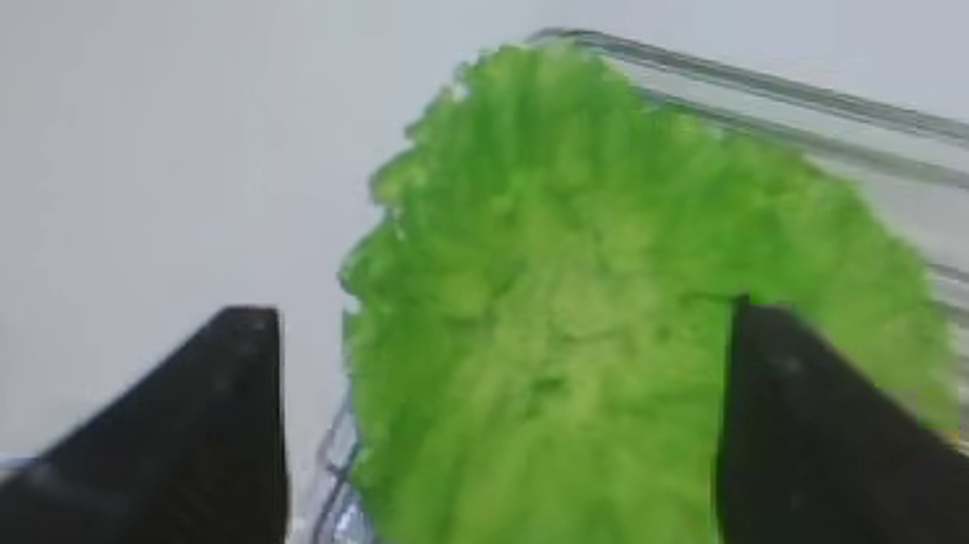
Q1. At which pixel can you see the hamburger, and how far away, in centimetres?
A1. No hamburger visible

